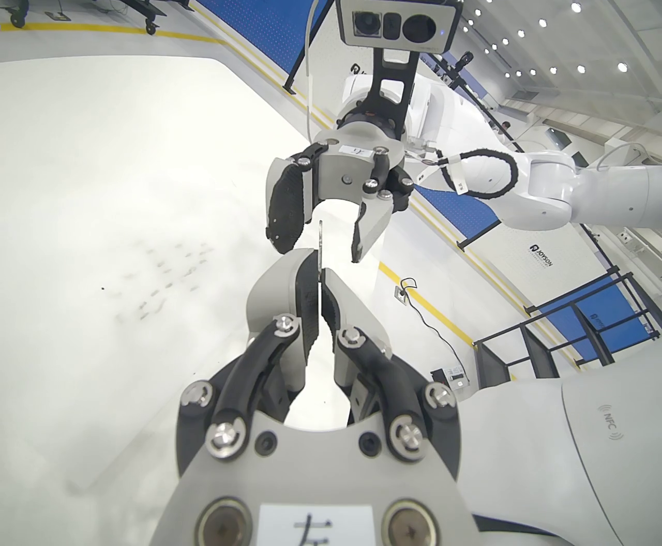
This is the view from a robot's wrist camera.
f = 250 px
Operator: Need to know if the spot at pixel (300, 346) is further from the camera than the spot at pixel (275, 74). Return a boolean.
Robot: False
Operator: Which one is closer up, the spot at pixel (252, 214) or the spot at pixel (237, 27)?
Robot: That would be the spot at pixel (252, 214).
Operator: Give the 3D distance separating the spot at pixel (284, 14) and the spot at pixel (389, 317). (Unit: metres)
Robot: I'd say 2.96 m.
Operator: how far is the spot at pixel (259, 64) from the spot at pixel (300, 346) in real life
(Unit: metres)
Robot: Roughly 3.35 m in a straight line.
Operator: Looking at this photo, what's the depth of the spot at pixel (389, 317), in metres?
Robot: About 1.63 m from the camera.
